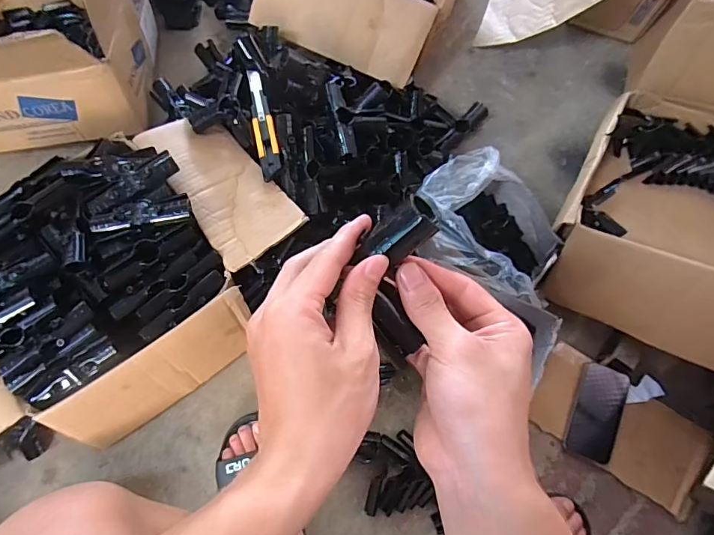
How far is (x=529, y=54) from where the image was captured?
3.174 feet

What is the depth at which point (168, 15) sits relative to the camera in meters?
0.868

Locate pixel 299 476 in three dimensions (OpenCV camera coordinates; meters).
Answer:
(-0.029, 0.103, 0.208)

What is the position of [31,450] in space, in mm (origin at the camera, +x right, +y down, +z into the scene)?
(-488, 275, 594)

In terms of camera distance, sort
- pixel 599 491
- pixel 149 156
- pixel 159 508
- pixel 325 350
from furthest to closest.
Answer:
pixel 599 491 > pixel 149 156 > pixel 159 508 > pixel 325 350

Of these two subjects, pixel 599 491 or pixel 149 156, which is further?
pixel 599 491

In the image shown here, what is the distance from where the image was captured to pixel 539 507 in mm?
235

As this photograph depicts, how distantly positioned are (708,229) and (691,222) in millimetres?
23

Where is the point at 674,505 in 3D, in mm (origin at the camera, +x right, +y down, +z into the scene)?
(467, 356, 686)

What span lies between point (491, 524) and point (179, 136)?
2.069ft

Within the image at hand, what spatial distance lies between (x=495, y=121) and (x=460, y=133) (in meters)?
0.097

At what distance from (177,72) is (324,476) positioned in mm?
870

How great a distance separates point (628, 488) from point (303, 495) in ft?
2.261

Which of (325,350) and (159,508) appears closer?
(325,350)

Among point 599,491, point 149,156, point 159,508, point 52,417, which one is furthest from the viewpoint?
point 599,491

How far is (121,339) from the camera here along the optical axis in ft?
1.770

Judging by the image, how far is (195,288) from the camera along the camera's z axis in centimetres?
57.8

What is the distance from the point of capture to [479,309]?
0.922 ft

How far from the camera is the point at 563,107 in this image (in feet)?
3.088

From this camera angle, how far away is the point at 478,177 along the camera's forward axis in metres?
0.704

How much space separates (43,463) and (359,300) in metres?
0.645

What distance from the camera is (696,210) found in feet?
2.428

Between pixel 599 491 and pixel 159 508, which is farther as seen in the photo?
pixel 599 491
